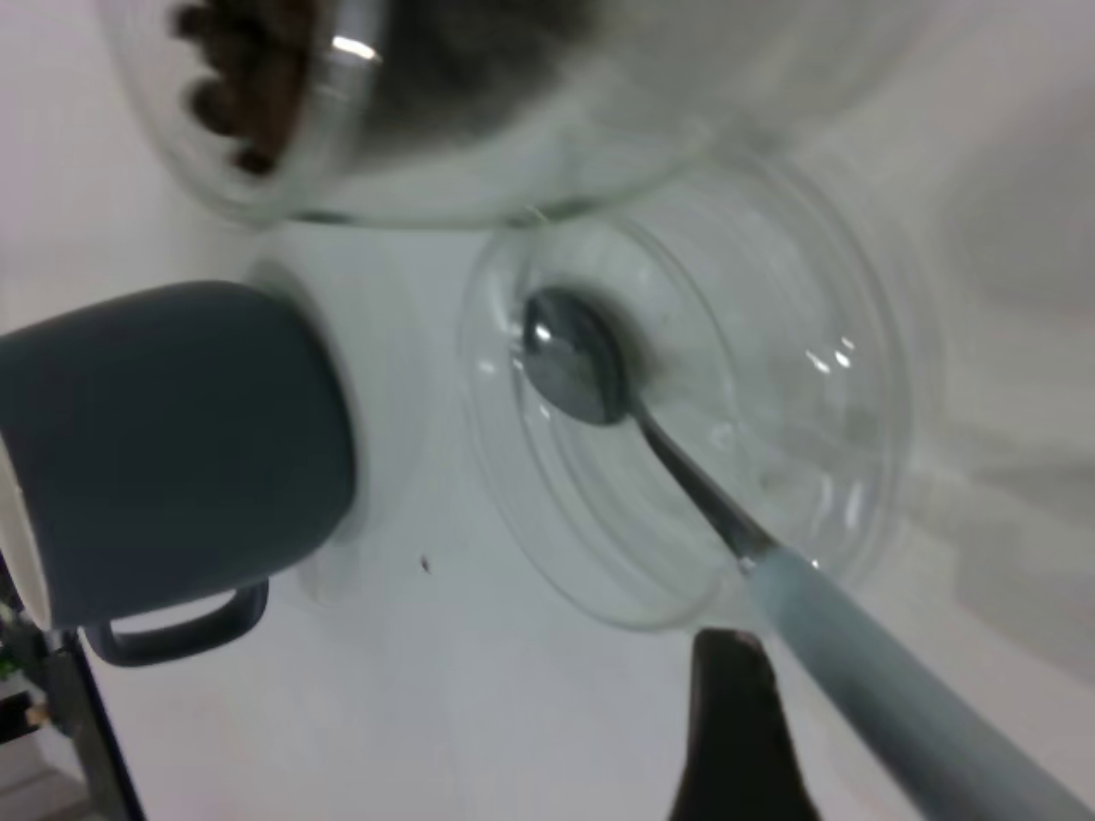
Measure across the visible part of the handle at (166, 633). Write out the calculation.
Actual span ≈ 5.3 cm
Edges: (96, 652), (263, 608)
Span in the image = √((263 - 96)² + (652 - 608)²) = 173 px
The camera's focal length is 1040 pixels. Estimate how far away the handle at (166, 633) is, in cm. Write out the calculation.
Depth = focal length × actual span / span in the image = 1040 × 5.3 / 173 = 31.9 cm
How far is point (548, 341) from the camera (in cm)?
20.6
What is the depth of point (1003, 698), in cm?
14.9
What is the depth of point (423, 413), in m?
0.264
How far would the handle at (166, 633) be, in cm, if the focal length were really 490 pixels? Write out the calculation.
Depth = focal length × actual span / span in the image = 490 × 5.3 / 173 = 15.0 cm
